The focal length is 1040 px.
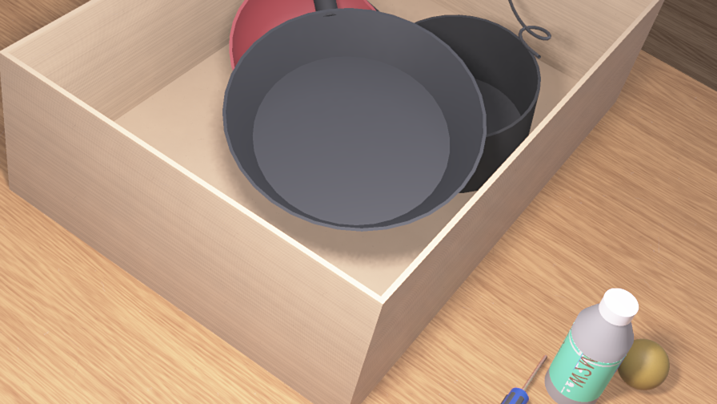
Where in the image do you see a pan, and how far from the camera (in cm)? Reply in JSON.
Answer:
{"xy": [354, 119], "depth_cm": 99.0}

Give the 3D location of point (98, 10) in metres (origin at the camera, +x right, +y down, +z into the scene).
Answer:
(-0.242, -0.178, 0.971)

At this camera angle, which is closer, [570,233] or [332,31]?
[332,31]

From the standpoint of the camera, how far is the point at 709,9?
109.00 inches

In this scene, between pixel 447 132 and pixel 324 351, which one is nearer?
pixel 324 351

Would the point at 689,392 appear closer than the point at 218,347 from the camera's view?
No

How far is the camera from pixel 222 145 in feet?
3.619

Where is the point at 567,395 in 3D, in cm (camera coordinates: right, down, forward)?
(18.9, 17.5, 94.4)

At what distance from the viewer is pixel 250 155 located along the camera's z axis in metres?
0.950

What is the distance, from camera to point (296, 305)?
2.768 feet

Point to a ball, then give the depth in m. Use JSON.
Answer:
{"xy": [644, 365], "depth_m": 0.953}

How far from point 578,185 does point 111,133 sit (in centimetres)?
54.7

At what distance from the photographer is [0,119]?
107.4 cm

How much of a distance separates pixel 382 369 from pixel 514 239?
0.249 m

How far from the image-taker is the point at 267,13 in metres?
1.041

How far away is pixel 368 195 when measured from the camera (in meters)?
0.952

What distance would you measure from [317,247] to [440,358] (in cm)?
16.6

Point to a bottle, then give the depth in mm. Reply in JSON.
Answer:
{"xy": [592, 349], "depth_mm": 895}

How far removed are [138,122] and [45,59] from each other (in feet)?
0.571

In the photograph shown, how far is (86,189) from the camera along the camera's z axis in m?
0.931
